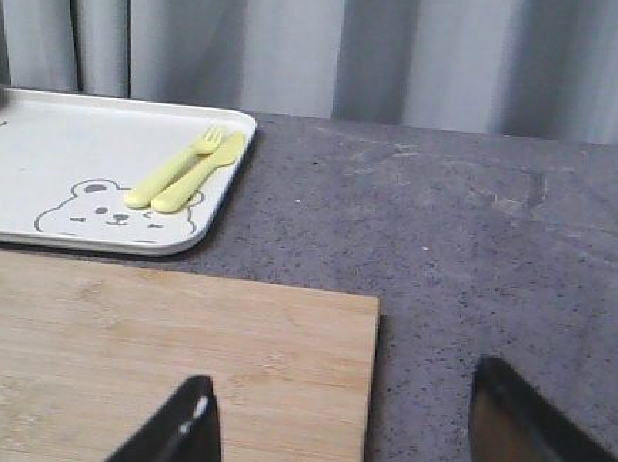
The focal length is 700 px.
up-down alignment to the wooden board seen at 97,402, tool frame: Down: 130 millimetres
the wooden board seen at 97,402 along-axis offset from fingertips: 194 millimetres
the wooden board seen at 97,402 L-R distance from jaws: Left: 121 millimetres
